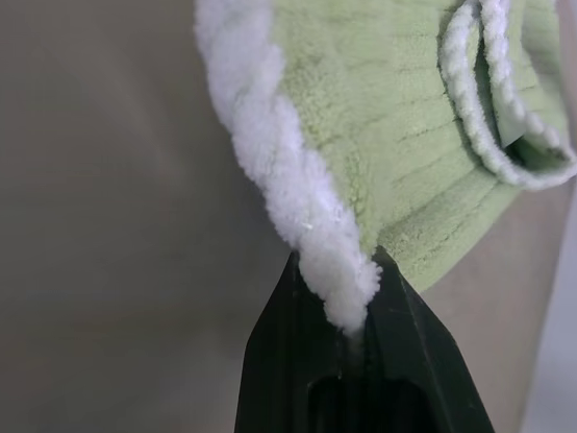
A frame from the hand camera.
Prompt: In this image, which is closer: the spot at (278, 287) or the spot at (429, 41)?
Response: The spot at (278, 287).

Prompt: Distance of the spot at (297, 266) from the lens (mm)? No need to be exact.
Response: 69 millimeters.

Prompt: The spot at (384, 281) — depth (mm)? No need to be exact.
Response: 69 millimeters.

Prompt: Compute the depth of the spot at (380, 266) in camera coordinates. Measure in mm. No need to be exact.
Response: 70 millimeters.

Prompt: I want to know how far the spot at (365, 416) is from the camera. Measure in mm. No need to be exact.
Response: 64 millimeters.

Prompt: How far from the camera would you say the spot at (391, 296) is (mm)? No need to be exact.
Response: 68 millimeters.

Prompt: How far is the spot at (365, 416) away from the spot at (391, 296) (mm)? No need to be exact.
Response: 19 millimeters.

